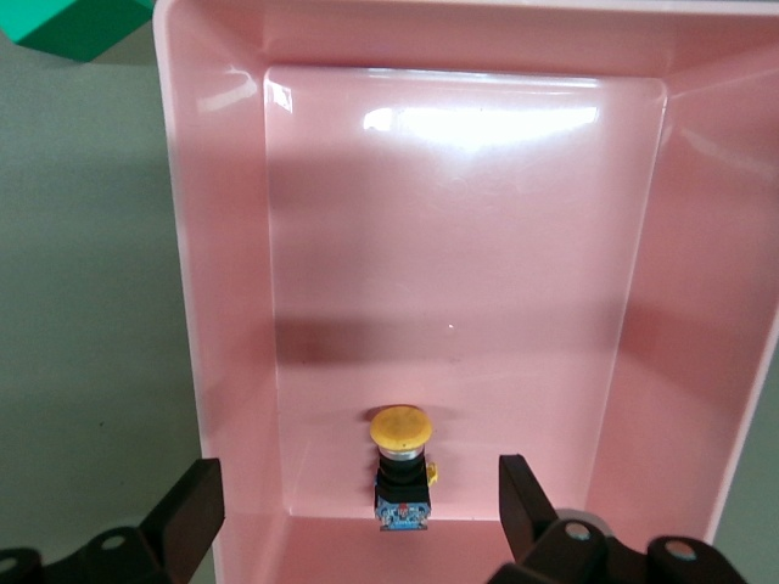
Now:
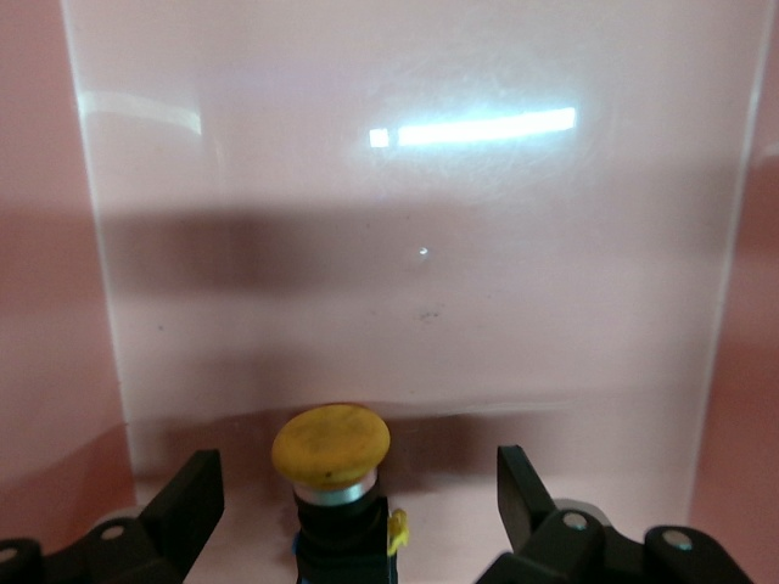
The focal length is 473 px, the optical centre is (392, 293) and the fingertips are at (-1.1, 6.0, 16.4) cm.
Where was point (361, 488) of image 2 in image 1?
[415, 452]
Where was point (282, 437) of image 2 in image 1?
[376, 424]
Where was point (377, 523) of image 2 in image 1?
[422, 470]
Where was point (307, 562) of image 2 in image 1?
[384, 488]
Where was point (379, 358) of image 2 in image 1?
[425, 381]
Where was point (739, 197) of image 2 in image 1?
[624, 318]
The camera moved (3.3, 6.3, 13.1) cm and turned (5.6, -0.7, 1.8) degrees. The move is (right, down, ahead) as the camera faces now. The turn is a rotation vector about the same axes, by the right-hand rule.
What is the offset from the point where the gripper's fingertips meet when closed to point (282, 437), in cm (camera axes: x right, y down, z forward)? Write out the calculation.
In image 1: (376, 424)
Lens distortion: small
With the camera's turn undone = (376, 424) rotated by (-5.6, 0.7, -1.8) degrees = (386, 476)
Parallax in x = 386 - 282 = 104 px
Pixels from centre = 386 - 392 = -6 px
Depth = (focal length × move right - pixels from centre × move ahead) / parallax = (473 × 3.3 - (-6) × 13.1) / 104 = (1560.9 - (-78.6)) / 104 = 1639.5 / 104 = 15.8 cm
Right of the camera = (x - centre x) × depth / focal length = (282 - 392) × 15.8 / 473 = -3.7 cm
Down from the camera = (y - centre y) × depth / focal length = (437 - 293) × 15.8 / 473 = 4.8 cm
From the fingertips = (right, down, depth) - fingertips = (-3.7, 4.8, 15.8) - (-1.1, 6.0, 16.4) = (-2.6, -1.2, -0.6) cm
Is that point where the fingertips would close? maybe
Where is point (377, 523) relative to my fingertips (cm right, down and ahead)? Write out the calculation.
In image 1: (422, 470)
Lens distortion: small
With the camera's turn undone = (422, 470) rotated by (-5.6, 0.7, -1.8) degrees = (436, 524)
Parallax in x = 436 - 377 = 59 px
Pixels from centre = 436 - 392 = 44 px
Depth = (focal length × move right - pixels from centre × move ahead) / parallax = (473 × 3.3 - 44 × 13.1) / 59 = (1560.9 - 576.4) / 59 = 984.5 / 59 = 16.7 cm
Right of the camera = (x - centre x) × depth / focal length = (377 - 392) × 16.7 / 473 = -0.5 cm
Down from the camera = (y - centre y) × depth / focal length = (523 - 293) × 16.7 / 473 = 8.1 cm
From the fingertips = (right, down, depth) - fingertips = (-0.5, 8.1, 16.7) - (-1.1, 6.0, 16.4) = (0.6, 2.1, 0.3) cm
Is that point where the fingertips would close? no
